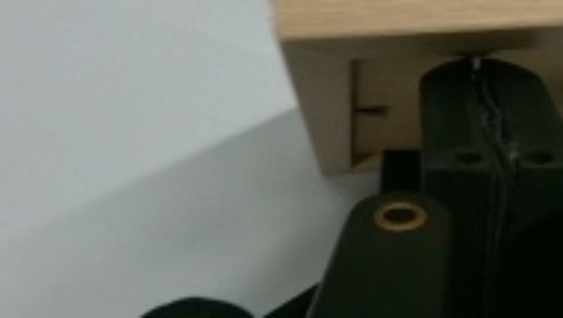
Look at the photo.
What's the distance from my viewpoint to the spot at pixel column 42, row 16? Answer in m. 0.242
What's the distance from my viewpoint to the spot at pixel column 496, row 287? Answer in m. 0.073
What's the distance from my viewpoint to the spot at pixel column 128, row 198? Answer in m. 0.198
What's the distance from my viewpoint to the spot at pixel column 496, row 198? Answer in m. 0.069
